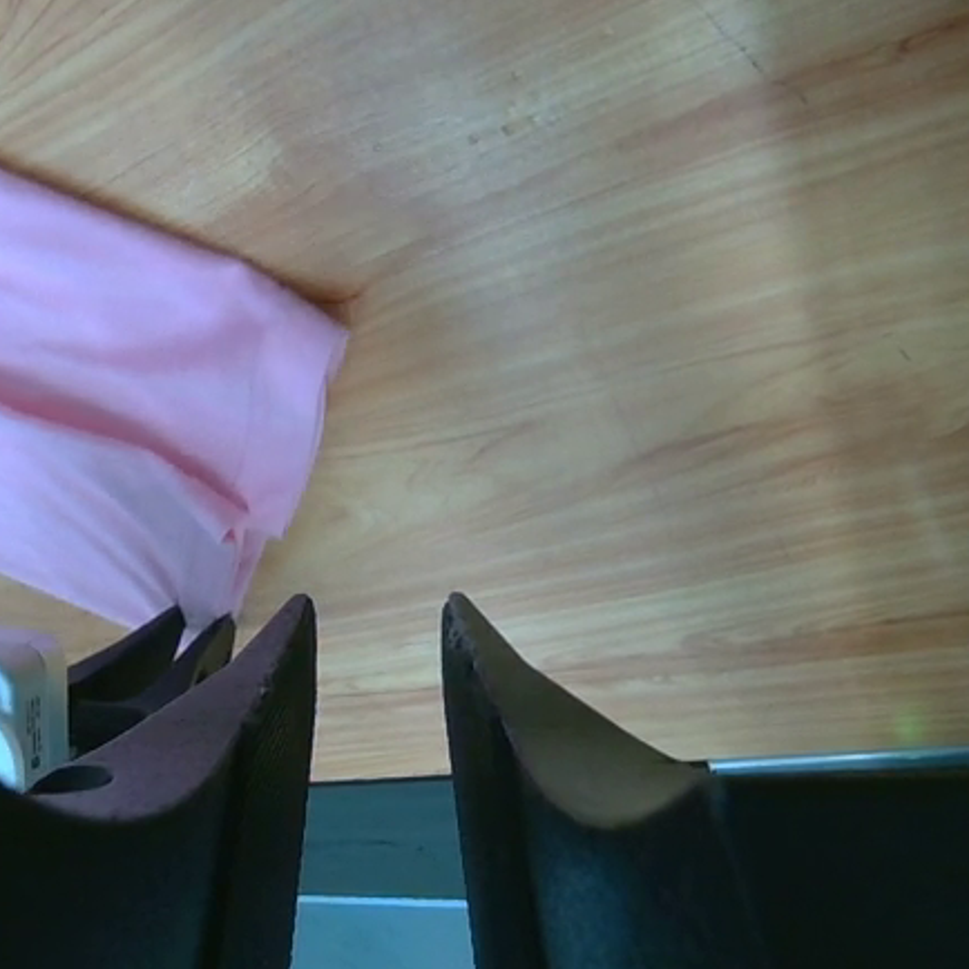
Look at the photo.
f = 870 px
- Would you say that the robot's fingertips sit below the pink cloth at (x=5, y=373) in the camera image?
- yes
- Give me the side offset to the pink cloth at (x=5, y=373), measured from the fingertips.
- 13.6 cm left
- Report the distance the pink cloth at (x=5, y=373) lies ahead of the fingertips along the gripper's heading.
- 15.1 cm
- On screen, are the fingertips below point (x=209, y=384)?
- yes
